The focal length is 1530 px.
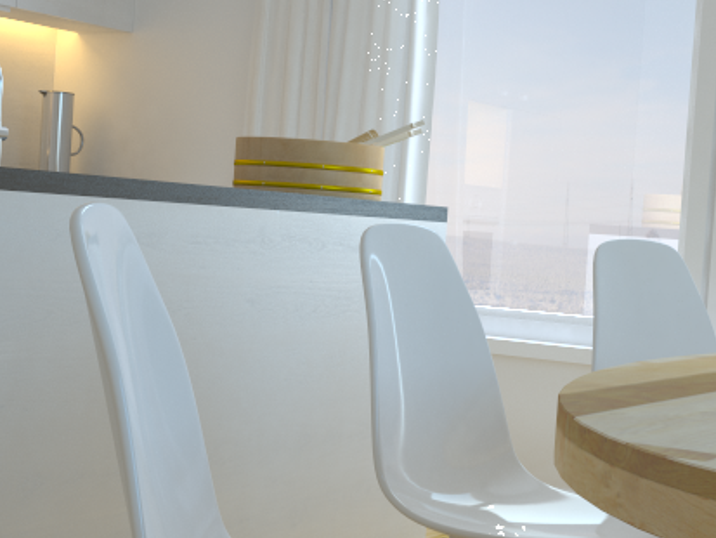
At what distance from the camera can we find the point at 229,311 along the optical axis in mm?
3228

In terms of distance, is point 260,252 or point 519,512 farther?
point 260,252

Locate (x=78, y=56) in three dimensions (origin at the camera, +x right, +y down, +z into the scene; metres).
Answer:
(-1.08, -0.82, 6.04)

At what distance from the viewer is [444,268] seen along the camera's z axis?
8.34 feet

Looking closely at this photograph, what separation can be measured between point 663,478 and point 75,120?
16.6 ft

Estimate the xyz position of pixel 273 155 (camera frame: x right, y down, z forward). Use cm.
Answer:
(-20, -27, 374)

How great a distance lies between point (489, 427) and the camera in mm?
2551

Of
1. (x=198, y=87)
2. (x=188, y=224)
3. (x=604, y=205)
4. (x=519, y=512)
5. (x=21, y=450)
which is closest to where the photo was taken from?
(x=519, y=512)

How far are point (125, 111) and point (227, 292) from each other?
9.31 ft

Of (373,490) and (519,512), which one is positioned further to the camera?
(373,490)

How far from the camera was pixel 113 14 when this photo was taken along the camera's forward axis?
580cm

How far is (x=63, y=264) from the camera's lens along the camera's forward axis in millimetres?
2805

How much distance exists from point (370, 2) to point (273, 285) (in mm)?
2118

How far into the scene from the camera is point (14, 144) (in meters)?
5.97

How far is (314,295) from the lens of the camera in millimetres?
3488

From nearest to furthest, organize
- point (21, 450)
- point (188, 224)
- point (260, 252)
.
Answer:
1. point (21, 450)
2. point (188, 224)
3. point (260, 252)

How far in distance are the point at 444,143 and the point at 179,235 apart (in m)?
2.32

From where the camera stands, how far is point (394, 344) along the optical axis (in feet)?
7.80

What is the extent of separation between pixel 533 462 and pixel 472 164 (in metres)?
1.03

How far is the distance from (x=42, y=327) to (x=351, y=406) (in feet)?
3.47

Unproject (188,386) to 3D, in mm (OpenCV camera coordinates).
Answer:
(-195, 135, 1783)

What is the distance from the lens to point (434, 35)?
516 centimetres
